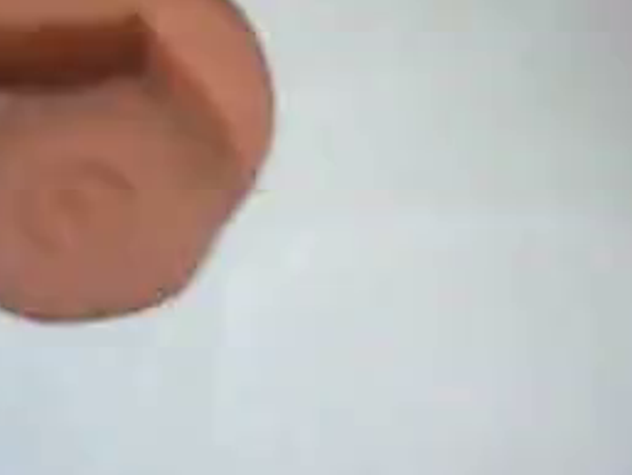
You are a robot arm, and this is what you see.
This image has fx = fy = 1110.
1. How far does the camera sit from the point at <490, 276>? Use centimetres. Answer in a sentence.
It's 31.3 centimetres away.
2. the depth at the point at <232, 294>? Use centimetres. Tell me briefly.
Maybe 28.7 centimetres.
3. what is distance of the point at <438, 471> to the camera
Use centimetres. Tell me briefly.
Around 30.5 centimetres.
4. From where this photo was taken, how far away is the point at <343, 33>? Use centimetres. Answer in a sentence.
It's about 29.7 centimetres away.
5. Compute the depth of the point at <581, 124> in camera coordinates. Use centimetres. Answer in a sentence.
Its depth is about 31.7 centimetres.
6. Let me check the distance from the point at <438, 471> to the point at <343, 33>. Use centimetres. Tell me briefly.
~11.7 centimetres
